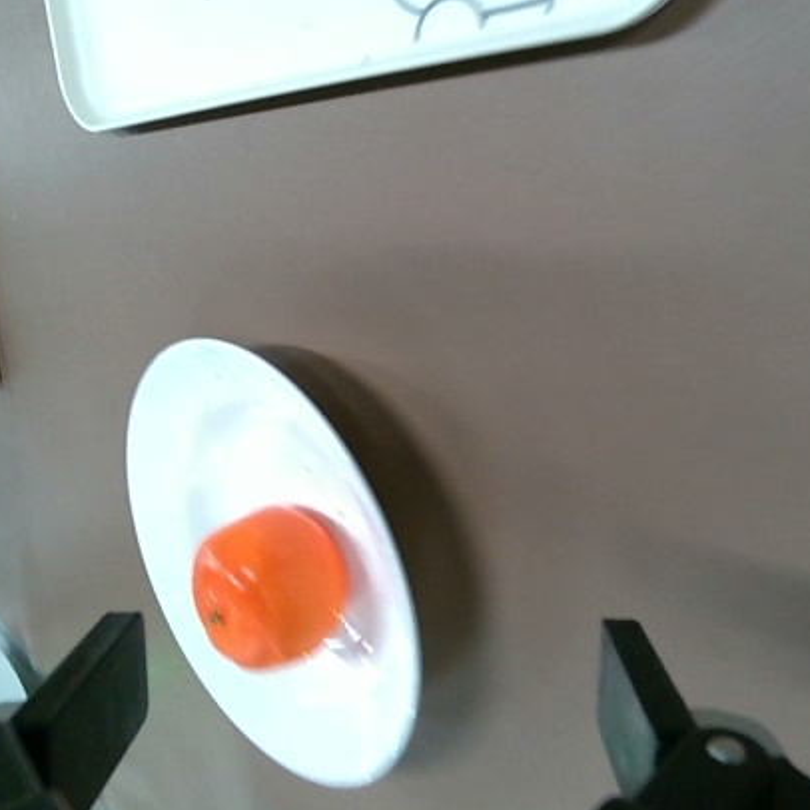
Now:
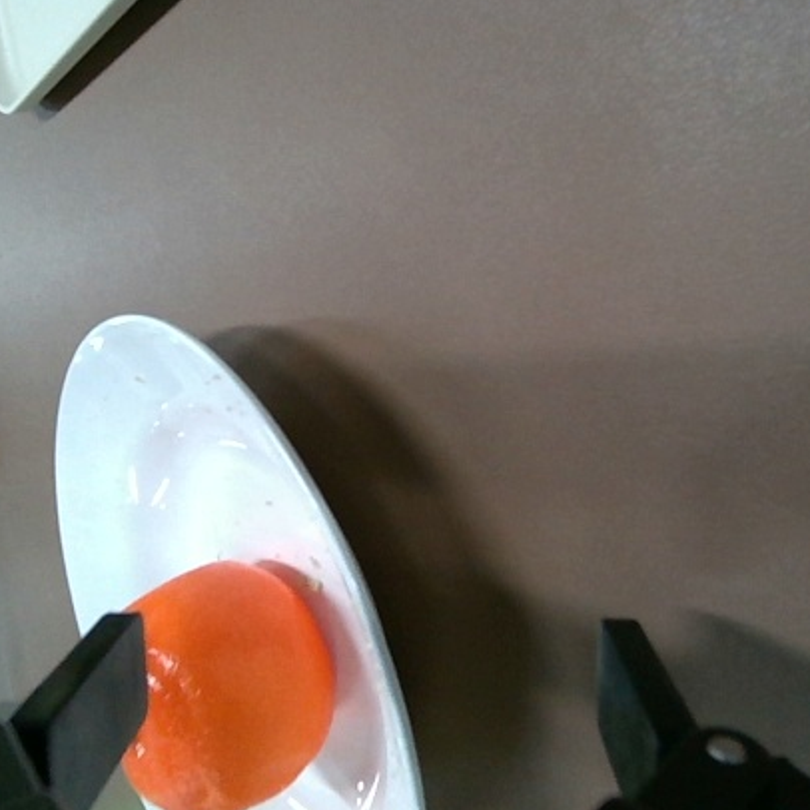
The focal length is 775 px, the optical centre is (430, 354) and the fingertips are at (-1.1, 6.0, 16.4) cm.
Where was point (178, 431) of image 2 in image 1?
[237, 411]
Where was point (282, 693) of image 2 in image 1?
[314, 593]
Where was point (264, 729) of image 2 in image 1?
[308, 614]
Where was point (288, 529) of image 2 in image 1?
[322, 489]
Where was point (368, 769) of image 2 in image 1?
[375, 638]
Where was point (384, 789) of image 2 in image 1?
[387, 653]
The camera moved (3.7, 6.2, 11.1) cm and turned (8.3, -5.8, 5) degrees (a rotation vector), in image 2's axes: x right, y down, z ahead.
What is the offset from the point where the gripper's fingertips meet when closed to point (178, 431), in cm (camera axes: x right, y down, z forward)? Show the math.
Match in image 1: (237, 411)
Lens distortion: small
Without the rotation = (237, 411) rotated by (-8.3, 5.8, -5) degrees = (326, 537)
Disparity in x = 326 - 178 = 148 px
Pixels from centre = 326 - 430 = -104 px
Depth = (focal length · move right - pixels from centre · move ahead) / disparity = (775 · 3.7 - (-104) · 11.1) / 148 = (2867.5 - (-1154.4)) / 148 = 4021.9 / 148 = 27.2 cm
Right of the camera = (x - centre x) · depth / focal length = (178 - 430) · 27.2 / 775 = -8.8 cm
Down from the camera = (y - centre y) · depth / focal length = (431 - 354) · 27.2 / 775 = 2.7 cm
Offset = (right, down, depth) - fingertips = (-8.8, 2.7, 27.2) - (-1.1, 6.0, 16.4) = (-7.7, -3.3, 10.8) cm
Would closing now pinch that exact spot? no
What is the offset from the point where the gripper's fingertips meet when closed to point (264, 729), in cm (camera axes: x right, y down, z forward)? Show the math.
Match in image 1: (308, 614)
Lens distortion: small
Without the rotation = (308, 614) rotated by (-8.3, 5.8, -5) degrees = (412, 750)
Disparity in x = 412 - 264 = 148 px
Pixels from centre = 412 - 430 = -18 px
Depth = (focal length · move right - pixels from centre · move ahead) / disparity = (775 · 3.7 - (-18) · 11.1) / 148 = (2867.5 - (-199.8)) / 148 = 3067.3 / 148 = 20.7 cm
Right of the camera = (x - centre x) · depth / focal length = (264 - 430) · 20.7 / 775 = -4.4 cm
Down from the camera = (y - centre y) · depth / focal length = (729 - 354) · 20.7 / 775 = 10.0 cm
Offset = (right, down, depth) - fingertips = (-4.4, 10.0, 20.7) - (-1.1, 6.0, 16.4) = (-3.3, 4.0, 4.3) cm
Would closing now pinch that exact spot? no
